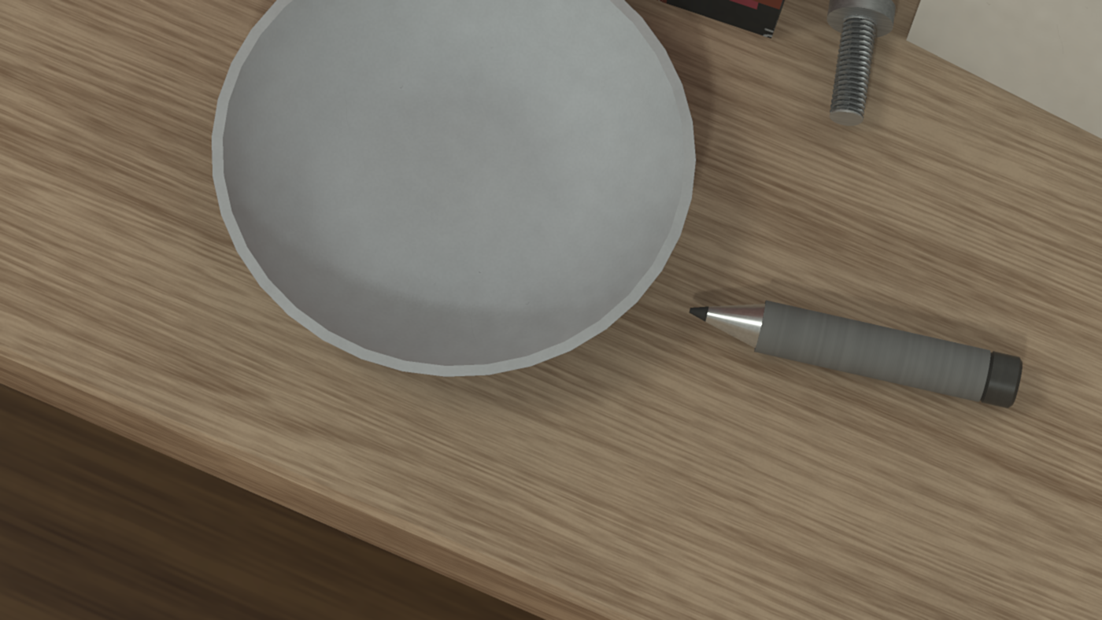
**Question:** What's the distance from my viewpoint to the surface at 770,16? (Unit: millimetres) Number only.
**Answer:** 936

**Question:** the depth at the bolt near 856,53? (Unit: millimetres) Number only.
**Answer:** 934

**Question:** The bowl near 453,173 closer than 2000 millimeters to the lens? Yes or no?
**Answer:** Yes

